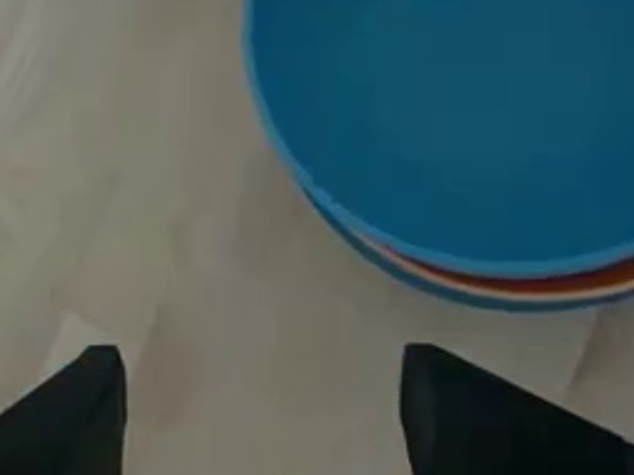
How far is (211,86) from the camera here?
1.216 ft

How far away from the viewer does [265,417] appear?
0.352 meters

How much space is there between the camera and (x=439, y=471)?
0.098m

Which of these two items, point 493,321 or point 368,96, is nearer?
point 368,96

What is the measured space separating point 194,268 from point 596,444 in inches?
11.59

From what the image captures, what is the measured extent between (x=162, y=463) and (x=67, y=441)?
0.300 m

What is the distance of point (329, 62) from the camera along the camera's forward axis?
0.267m

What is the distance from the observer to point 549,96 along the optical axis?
0.273m

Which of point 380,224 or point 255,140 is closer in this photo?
point 380,224

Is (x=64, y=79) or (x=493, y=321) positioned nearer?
(x=493, y=321)

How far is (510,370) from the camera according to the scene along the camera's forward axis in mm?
343

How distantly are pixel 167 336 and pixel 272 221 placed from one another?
0.236ft

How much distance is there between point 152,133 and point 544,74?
181 millimetres

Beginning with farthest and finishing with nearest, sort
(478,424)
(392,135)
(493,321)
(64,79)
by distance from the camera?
(64,79), (493,321), (392,135), (478,424)

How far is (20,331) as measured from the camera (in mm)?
370

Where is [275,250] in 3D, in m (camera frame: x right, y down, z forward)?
(-0.020, 0.006, 0.359)

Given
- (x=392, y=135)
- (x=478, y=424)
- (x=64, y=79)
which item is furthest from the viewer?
(x=64, y=79)

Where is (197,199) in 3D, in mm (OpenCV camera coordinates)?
(-57, -18, 366)

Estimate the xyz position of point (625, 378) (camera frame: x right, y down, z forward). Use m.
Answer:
(0.122, 0.057, 0.337)

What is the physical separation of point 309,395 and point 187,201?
4.11 inches

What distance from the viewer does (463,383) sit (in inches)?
3.78

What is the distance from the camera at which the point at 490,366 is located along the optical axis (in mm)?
344

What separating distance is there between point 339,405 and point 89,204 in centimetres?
15.0
